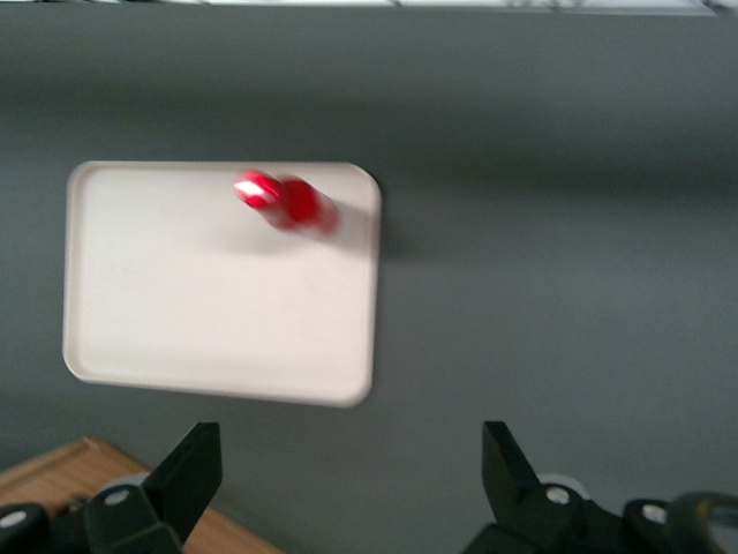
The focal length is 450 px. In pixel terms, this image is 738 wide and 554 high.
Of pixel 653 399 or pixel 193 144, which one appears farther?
pixel 193 144

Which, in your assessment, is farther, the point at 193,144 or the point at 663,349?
the point at 193,144

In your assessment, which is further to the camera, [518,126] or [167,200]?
[167,200]

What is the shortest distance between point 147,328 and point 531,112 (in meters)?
0.506

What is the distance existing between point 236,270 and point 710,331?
522 millimetres

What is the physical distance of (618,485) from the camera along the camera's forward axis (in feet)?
1.564

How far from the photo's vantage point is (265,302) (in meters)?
0.513

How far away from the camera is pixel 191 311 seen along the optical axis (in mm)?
523

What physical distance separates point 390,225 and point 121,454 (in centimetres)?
42.2

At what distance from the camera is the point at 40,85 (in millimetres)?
542

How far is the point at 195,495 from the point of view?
4.73 inches

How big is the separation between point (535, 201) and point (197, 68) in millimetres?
419

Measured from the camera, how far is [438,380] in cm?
49.5

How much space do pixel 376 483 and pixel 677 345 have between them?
14.19 inches

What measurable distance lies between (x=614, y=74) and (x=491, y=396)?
372 mm

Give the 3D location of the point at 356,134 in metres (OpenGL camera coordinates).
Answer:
(-0.020, 0.162, -0.502)

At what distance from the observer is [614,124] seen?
18.61 inches

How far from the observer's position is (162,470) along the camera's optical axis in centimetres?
10.9

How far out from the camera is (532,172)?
482 mm

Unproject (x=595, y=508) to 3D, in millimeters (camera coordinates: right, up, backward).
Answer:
(49, -51, -98)

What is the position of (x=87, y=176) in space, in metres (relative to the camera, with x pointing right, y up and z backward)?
(-0.350, 0.124, -0.536)
